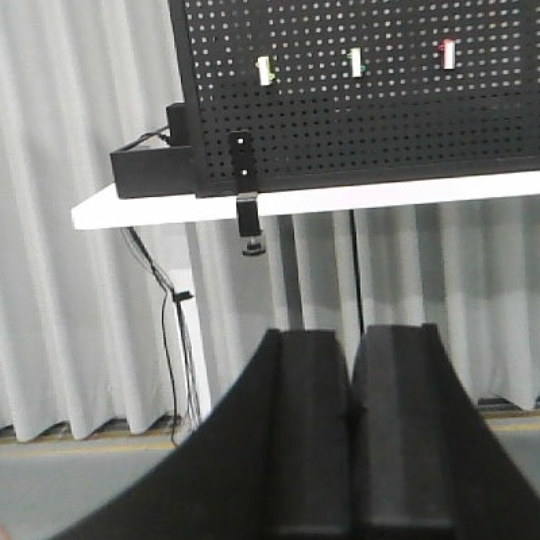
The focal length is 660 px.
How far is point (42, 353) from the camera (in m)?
1.890
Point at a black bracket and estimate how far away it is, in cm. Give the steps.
Location: (239, 138)
Edges: (239, 132), (253, 255)
Span in pixels = sqrt((253 - 239)^2 + (255 - 132)^2) = 124 px
Actual span ≈ 18.0 cm
Depth = focal length * actual span / span in pixels = 660 * 18.0 / 124 = 95.8 cm
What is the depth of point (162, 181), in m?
1.005
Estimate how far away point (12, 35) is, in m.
1.671
